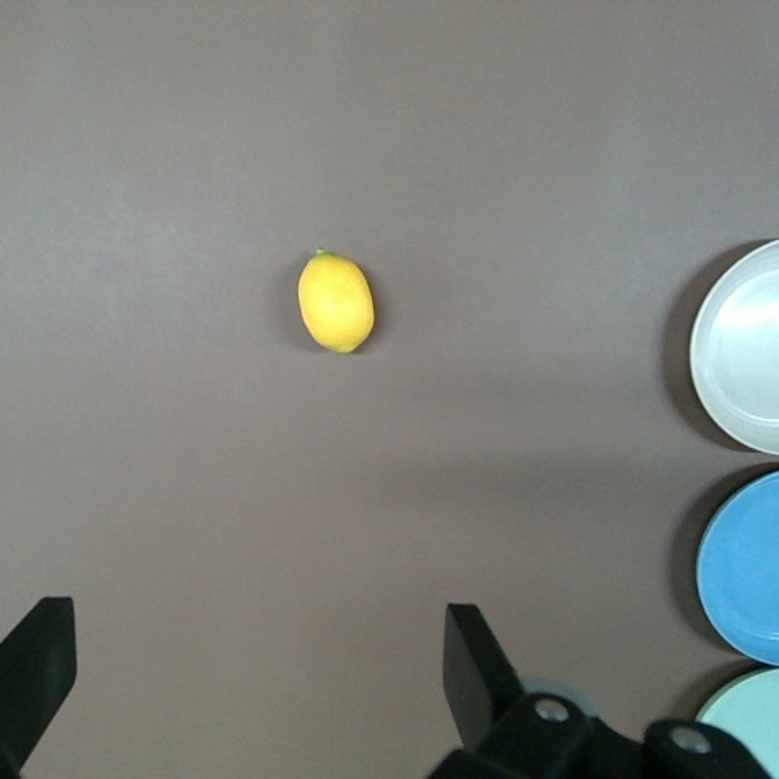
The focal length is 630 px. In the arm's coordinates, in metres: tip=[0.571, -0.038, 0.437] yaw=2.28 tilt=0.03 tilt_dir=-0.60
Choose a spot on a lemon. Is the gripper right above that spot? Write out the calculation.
Lemon: at (336, 304)
Where the gripper would land: (305, 417)
Error right in the image ≈ 0.030 m
Error up in the image ≈ 0.103 m
Image right, in the arm's axes = (cos(yaw), sin(yaw)) = (cos(2.28), sin(2.28)) = (-0.651, 0.759)
Image up, in the arm's axes = (-sin(yaw), cos(yaw)) = (-0.759, -0.651)
Move = error right * image right + error up * image up = 0.030 * (-0.651, 0.759) + 0.103 * (-0.759, -0.651) = (-0.098, -0.044) m
New position = tip + move = (0.571, -0.038) + (-0.098, -0.044) = (0.473, -0.082) m
Length of the move = sqrt((-0.098)^2 + (-0.044)^2) = 0.107 m
Lined up (within 0.02 m)? 0.107 >= 0.02, so no
